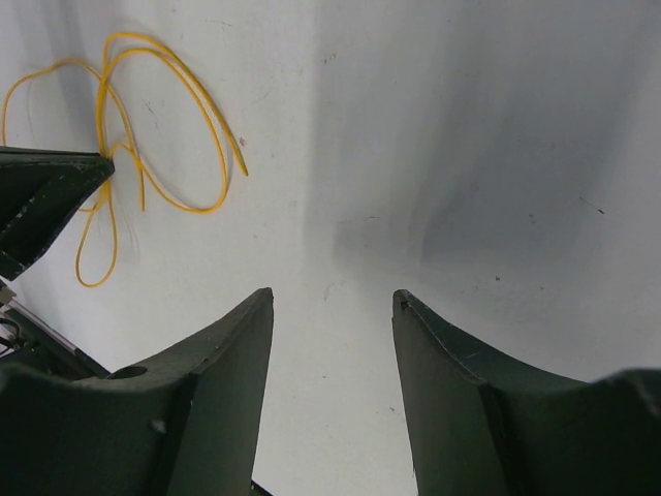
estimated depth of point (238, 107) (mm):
182
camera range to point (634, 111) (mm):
104
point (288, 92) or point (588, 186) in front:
point (588, 186)
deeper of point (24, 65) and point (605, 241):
point (24, 65)
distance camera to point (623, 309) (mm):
121
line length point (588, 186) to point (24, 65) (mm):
350
